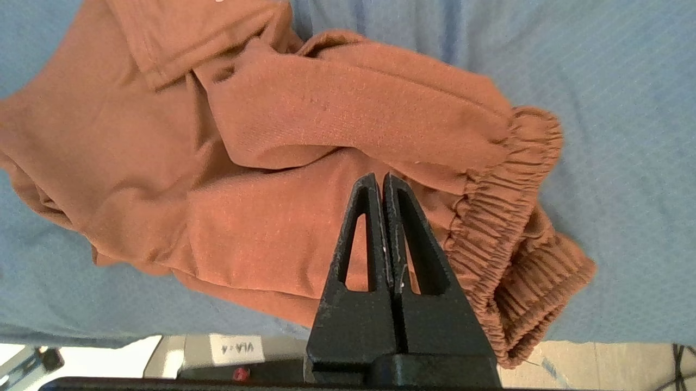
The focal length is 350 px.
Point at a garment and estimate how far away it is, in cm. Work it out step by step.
Pixel: (197, 128)
Opposite edges: (28, 85), (577, 246)
Size in the image = √((577 - 28)² + (246 - 85)²) = 572 px
Real size ≈ 47.6 cm
Distance from the camera = focal length · real size / size in the image = 350 · 47.6 / 572 = 29.1 cm
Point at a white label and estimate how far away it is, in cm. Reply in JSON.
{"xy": [235, 349], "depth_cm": 66.8}
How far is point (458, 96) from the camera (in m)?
0.18
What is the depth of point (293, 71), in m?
0.17
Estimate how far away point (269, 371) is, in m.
0.66
